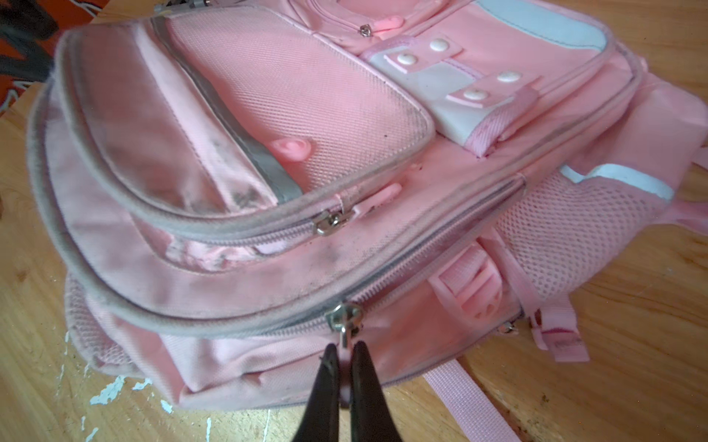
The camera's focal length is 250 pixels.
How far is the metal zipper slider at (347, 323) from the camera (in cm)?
8.9
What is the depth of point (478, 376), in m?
0.17
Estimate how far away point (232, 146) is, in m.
0.11
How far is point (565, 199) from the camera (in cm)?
13.3
